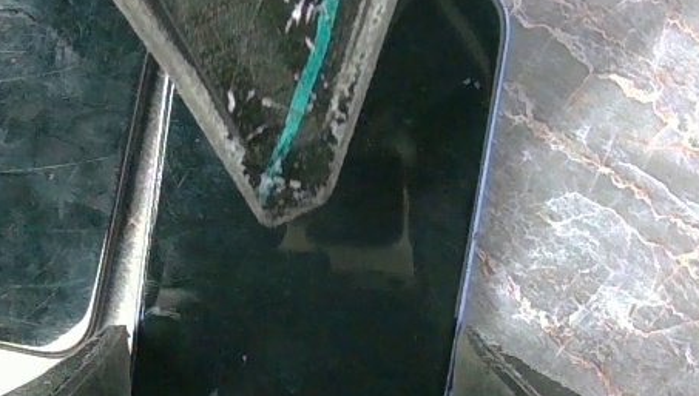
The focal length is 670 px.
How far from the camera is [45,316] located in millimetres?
171

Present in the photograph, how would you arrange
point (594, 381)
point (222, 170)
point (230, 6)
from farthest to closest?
point (594, 381)
point (222, 170)
point (230, 6)

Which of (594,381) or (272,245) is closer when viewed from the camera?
(272,245)

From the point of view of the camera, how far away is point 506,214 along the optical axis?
0.183m

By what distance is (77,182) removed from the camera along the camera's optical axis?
0.172m

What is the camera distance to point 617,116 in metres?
0.184

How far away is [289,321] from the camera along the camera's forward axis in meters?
0.142

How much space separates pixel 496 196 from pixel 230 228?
0.077 meters

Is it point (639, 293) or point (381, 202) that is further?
point (639, 293)

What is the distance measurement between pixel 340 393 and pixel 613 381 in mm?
83

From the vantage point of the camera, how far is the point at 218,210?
0.462ft

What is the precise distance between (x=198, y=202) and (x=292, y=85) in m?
0.049

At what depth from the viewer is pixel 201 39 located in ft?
0.313

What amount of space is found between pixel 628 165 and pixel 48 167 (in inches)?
6.03

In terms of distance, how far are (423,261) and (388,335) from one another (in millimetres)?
18

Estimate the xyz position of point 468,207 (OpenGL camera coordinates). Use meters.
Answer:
(0.025, -0.002, -0.146)

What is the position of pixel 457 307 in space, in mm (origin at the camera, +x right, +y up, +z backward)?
(23, -24, -146)

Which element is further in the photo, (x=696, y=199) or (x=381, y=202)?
(x=696, y=199)

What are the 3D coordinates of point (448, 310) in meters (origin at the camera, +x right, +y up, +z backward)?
(0.021, -0.025, -0.145)

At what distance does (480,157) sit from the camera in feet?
0.480

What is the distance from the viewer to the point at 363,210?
143 millimetres

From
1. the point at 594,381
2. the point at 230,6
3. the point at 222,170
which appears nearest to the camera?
the point at 230,6
